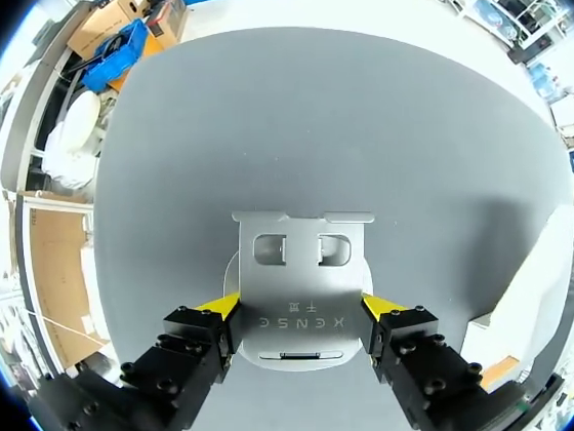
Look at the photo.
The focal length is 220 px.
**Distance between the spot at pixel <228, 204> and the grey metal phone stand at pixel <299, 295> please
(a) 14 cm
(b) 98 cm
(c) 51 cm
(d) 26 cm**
(a) 14 cm

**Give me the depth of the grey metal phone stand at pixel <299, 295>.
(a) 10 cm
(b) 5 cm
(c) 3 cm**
(a) 10 cm

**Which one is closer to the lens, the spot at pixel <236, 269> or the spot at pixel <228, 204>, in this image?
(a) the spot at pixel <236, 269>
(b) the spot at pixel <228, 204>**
(a) the spot at pixel <236, 269>

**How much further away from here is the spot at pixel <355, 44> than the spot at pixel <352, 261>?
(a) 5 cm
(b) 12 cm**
(b) 12 cm

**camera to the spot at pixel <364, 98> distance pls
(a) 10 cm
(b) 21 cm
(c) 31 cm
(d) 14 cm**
(b) 21 cm

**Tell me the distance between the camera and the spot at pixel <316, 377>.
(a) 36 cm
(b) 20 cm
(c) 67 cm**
(b) 20 cm

